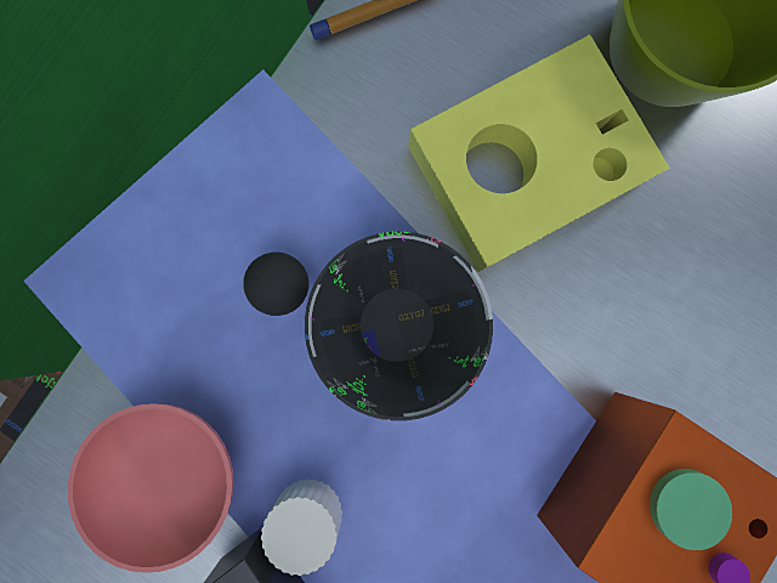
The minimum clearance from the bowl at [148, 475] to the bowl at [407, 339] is 7.6 centimeters.
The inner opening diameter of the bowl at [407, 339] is 10.1 centimeters.
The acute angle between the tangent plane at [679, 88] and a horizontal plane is 75 degrees.
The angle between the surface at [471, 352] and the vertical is 28 degrees.
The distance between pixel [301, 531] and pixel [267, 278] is 14.7 centimeters.
